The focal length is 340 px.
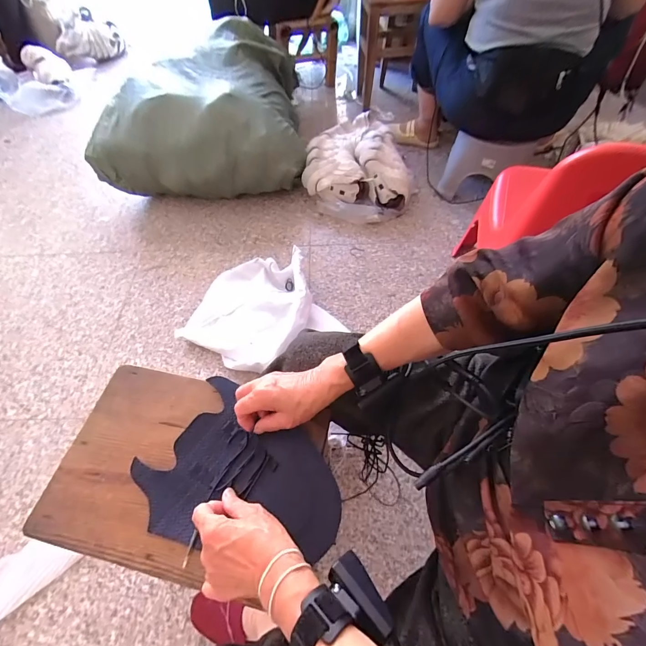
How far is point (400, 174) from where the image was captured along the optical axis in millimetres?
1220

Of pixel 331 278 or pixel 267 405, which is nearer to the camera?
pixel 267 405

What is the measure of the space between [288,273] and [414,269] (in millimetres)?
416

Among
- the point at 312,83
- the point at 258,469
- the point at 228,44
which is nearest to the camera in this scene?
the point at 258,469

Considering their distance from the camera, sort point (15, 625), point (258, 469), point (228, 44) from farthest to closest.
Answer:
1. point (228, 44)
2. point (15, 625)
3. point (258, 469)

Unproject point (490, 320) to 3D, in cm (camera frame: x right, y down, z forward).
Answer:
(17.6, -0.3, 35.2)

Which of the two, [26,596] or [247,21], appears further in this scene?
[247,21]

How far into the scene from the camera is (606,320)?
217 millimetres

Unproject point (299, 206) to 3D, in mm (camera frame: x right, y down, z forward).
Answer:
(-91, -450, 1300)

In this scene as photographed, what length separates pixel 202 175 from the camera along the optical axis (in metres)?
1.182

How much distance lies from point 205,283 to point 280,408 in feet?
2.671

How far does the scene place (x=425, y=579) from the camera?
39.2cm

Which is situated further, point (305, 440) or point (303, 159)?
point (303, 159)

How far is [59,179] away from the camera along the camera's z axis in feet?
4.698

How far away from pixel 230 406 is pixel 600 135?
1.527 m

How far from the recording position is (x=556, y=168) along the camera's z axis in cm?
55.3

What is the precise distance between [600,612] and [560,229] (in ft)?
0.858

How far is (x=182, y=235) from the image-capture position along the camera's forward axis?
1221mm

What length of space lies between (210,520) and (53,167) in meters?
1.756

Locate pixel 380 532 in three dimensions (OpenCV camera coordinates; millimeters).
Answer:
(124, 452, 726)

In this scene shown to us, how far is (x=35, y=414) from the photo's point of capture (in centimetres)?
88.4

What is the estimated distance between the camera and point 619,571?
0.650 ft

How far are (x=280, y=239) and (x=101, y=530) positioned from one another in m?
0.972
